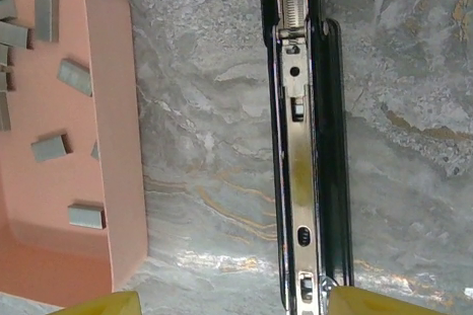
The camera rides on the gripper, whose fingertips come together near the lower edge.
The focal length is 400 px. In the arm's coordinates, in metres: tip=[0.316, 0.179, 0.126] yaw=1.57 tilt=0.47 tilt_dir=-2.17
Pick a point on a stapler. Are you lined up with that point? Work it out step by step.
Stapler: at (302, 40)
Going straight down, the gripper lands at: (308, 207)
Gap right in the image ≈ -0.004 m
Gap up in the image ≈ 0.069 m
Image right, in the arm's axes = (cos(yaw), sin(yaw)) = (cos(1.57), sin(1.57)) = (0.001, 1.000)
Image up, in the arm's axes = (-sin(yaw), cos(yaw)) = (-1.000, 0.001)
Move = gap right × image right + gap up × image up = -0.004 × (0.001, 1.000) + 0.069 × (-1.000, 0.001) = (-0.069, -0.004) m
Target = tip + move = (0.316, 0.179) + (-0.069, -0.004) = (0.247, 0.175) m
Distance to move = √((-0.069)² + (-0.004)²) = 0.069 m
Lined up (within 0.02 m)? 0.069 ≥ 0.02, so no
